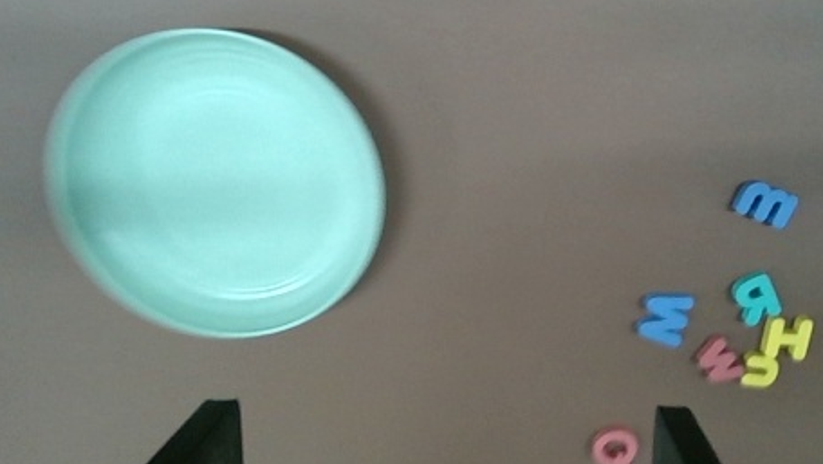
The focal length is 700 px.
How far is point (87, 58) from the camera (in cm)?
42.6
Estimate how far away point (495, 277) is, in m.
0.476
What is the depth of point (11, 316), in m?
0.479
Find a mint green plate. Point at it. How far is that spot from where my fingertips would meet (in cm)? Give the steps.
Where the fingertips would meet: pixel (449, 439), depth ≈ 16.4 cm
Mint green plate: pixel (217, 176), depth ≈ 44.6 cm
Forward = object depth − fingertip depth = 44.6 − 16.4 = 28.2 cm
Right of the fingertips ≈ -16.6 cm
Down from the fingertips ≈ -6.2 cm
Distance = √(forward² + right² + down²) = √(28.2² + (-16.6)² + (-6.2)²) = 33.3 cm
